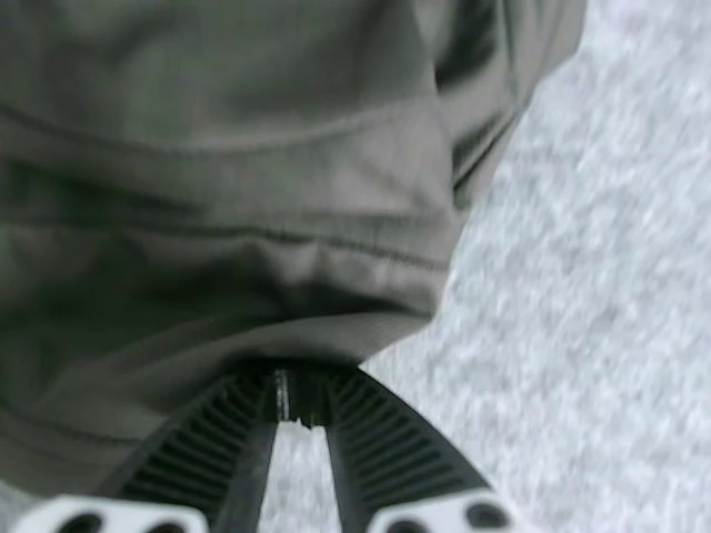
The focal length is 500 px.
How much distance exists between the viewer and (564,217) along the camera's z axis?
0.450ft

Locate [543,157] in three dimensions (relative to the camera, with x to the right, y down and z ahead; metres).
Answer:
(0.053, -0.028, 0.137)

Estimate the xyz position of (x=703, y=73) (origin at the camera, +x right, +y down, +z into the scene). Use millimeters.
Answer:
(97, -51, 138)

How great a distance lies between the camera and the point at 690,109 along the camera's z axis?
138mm

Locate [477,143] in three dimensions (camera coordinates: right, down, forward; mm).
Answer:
(32, -29, 126)

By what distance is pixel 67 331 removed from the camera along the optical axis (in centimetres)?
12.4

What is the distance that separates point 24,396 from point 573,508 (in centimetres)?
14.5

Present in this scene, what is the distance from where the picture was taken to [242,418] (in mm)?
100

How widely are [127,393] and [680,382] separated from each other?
0.477 ft

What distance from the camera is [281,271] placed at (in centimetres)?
12.3

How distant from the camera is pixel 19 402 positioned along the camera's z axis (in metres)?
0.124

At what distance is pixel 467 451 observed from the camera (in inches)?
5.40

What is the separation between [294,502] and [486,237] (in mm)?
88

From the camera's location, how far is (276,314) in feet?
0.410

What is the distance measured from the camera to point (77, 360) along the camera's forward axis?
12.3cm

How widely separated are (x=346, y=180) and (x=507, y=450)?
8.4 centimetres

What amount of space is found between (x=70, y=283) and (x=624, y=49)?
15.7 centimetres
